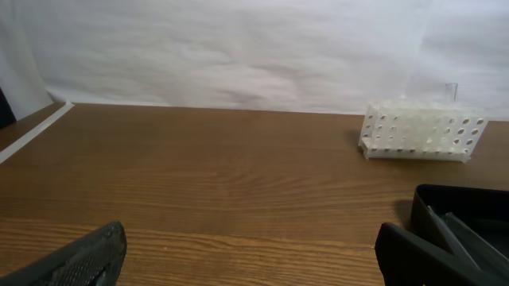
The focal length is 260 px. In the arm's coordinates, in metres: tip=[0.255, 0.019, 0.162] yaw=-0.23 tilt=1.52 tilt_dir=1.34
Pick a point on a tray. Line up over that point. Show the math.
Tray: at (465, 218)
Where the gripper would land: below the image
Gap right in the image ≈ 0.278 m
Gap up in the image ≈ 0.183 m
Image right, in the arm's axes = (cos(yaw), sin(yaw)) = (cos(-0.23), sin(-0.23)) = (0.974, -0.228)
Image up, in the arm's axes = (-sin(yaw), cos(yaw)) = (0.228, 0.974)
Move = gap right × image right + gap up × image up = 0.278 × (0.974, -0.228) + 0.183 × (0.228, 0.974) = (0.312, 0.115) m
New position = tip + move = (0.255, 0.019) + (0.312, 0.115) = (0.567, 0.134) m
Length of the move = √(0.312² + 0.115²) = 0.333 m
Lined up to begin with (within 0.02 m)? 0.333 ≥ 0.02, so no
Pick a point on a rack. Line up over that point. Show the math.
Rack: at (421, 130)
Where the gripper would land: below the image
Gap right in the image ≈ 0.282 m
Gap up in the image ≈ 0.328 m
Image right, in the arm's axes = (cos(yaw), sin(yaw)) = (cos(-0.23), sin(-0.23)) = (0.974, -0.228)
Image up, in the arm's axes = (-sin(yaw), cos(yaw)) = (0.228, 0.974)
Move = gap right × image right + gap up × image up = 0.282 × (0.974, -0.228) + 0.328 × (0.228, 0.974) = (0.349, 0.255) m
New position = tip + move = (0.255, 0.019) + (0.349, 0.255) = (0.604, 0.274) m
Length of the move = √(0.349² + 0.255²) = 0.432 m
Lined up to begin with (within 0.02 m)? 0.432 ≥ 0.02, so no
